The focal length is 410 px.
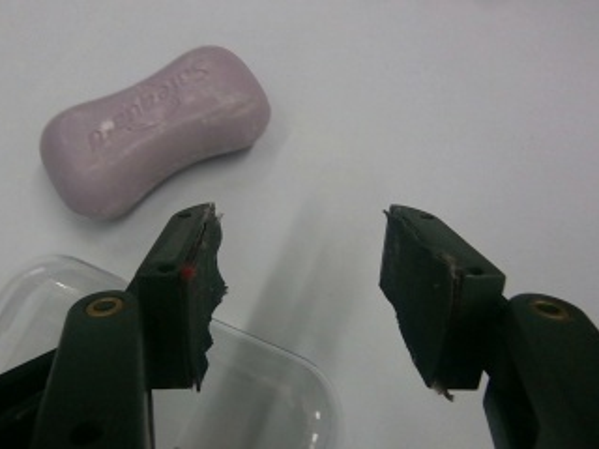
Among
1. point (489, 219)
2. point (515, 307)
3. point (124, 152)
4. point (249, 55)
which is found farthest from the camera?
point (249, 55)

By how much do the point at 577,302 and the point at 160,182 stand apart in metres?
0.179

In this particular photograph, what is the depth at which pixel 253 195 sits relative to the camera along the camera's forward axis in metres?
0.178

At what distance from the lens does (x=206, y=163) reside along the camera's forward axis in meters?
0.181

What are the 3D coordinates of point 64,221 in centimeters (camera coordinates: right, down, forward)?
(-10.2, -0.1, 16.7)

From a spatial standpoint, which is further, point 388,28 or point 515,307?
point 388,28

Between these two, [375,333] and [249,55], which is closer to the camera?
[375,333]

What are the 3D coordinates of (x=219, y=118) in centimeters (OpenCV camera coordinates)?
(-3.2, -4.2, 15.9)

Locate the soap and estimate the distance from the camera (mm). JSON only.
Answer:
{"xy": [152, 131], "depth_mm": 151}

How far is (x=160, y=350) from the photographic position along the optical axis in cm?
7.5

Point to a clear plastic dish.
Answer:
(270,393)

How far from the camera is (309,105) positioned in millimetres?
196

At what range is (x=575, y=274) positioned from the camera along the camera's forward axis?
17.9cm

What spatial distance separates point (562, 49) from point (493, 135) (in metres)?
0.068

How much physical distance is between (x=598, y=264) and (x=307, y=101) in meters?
0.144

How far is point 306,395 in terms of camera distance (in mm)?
154

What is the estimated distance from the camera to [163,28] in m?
0.205

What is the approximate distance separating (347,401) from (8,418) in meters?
0.121

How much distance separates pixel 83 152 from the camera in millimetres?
144
